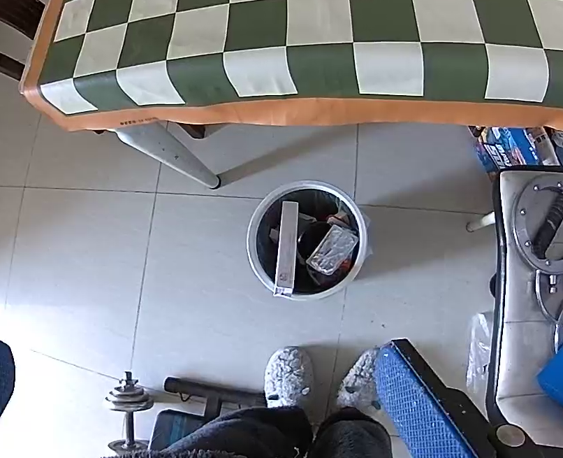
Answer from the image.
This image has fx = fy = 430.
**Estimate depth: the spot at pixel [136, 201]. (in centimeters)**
131.0

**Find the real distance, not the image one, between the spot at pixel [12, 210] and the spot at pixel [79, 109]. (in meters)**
1.133

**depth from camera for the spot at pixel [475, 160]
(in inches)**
43.7

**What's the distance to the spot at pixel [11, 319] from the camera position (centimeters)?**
134.6

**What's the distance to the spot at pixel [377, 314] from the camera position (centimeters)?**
109.8

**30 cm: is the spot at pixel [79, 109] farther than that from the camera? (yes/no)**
Yes

